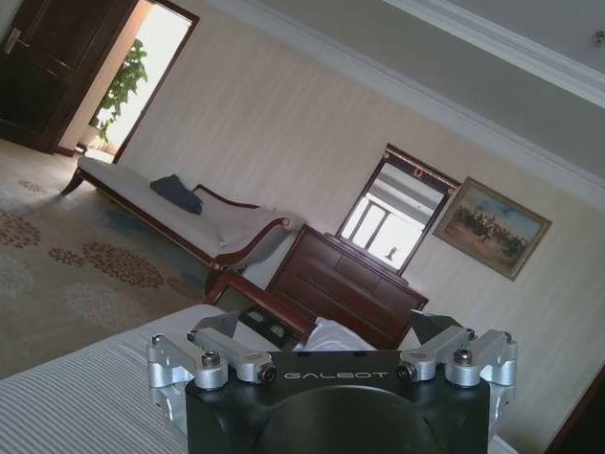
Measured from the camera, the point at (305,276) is 3042 mm away.
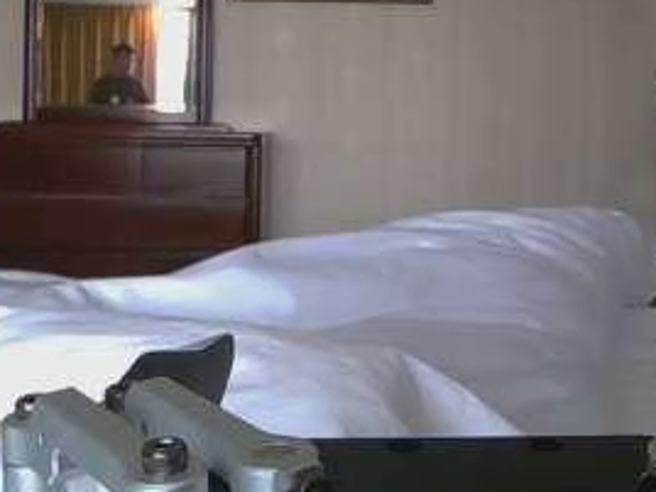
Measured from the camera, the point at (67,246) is 3277 mm away.
